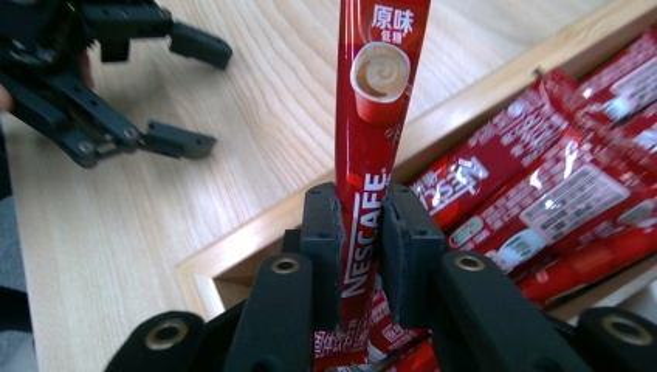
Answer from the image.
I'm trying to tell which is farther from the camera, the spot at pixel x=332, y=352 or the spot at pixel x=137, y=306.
the spot at pixel x=137, y=306
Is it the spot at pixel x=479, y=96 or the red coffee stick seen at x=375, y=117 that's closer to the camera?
the red coffee stick seen at x=375, y=117
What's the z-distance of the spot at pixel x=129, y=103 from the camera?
around 25.7 centimeters
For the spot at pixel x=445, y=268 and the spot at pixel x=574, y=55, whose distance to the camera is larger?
the spot at pixel x=574, y=55
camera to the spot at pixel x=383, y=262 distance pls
around 8.8 centimeters
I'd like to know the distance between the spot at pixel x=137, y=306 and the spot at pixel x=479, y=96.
around 20.9 centimeters
